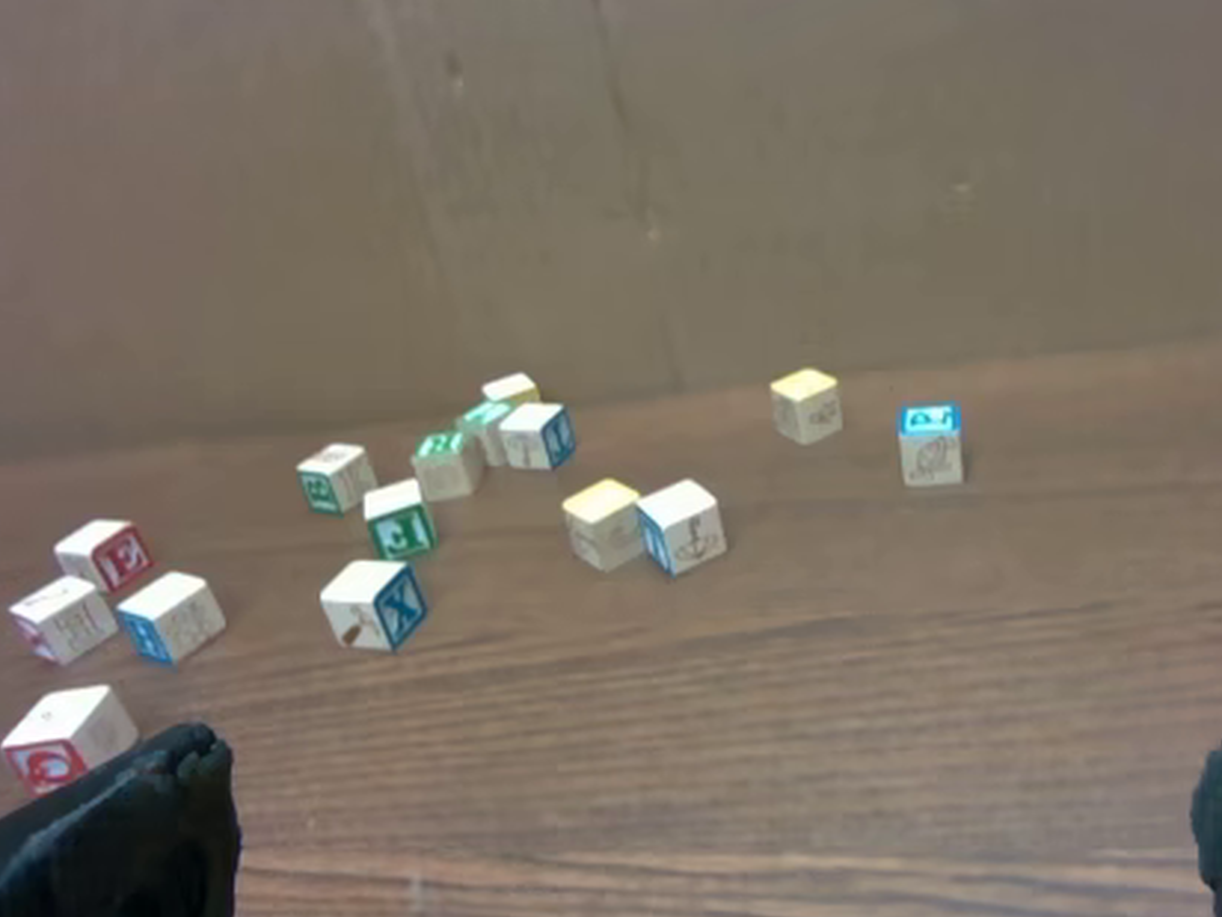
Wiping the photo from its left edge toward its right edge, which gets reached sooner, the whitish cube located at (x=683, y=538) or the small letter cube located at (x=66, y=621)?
The small letter cube.
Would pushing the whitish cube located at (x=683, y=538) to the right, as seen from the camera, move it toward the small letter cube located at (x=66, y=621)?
No.
